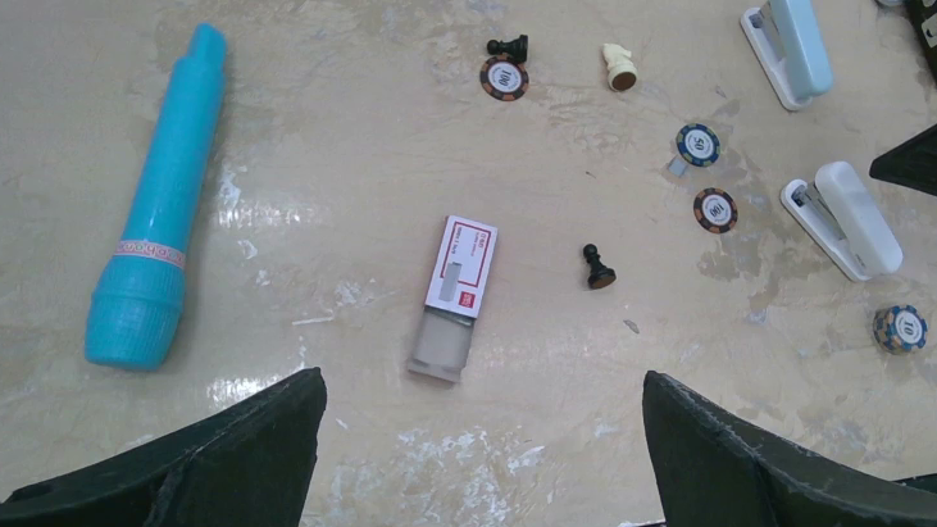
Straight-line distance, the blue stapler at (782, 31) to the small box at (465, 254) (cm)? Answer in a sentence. The vector from the blue stapler at (782, 31) to the small box at (465, 254) has a length of 34.9 centimeters.
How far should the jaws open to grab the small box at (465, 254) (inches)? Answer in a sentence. The real-world width of the small box at (465, 254) is close to 1.4 inches.
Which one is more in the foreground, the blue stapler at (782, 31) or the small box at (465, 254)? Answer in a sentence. Of the small box at (465, 254) and the blue stapler at (782, 31), the one nearer the lens is the small box.
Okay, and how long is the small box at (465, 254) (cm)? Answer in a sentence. The length of the small box at (465, 254) is about 11.0 centimeters.
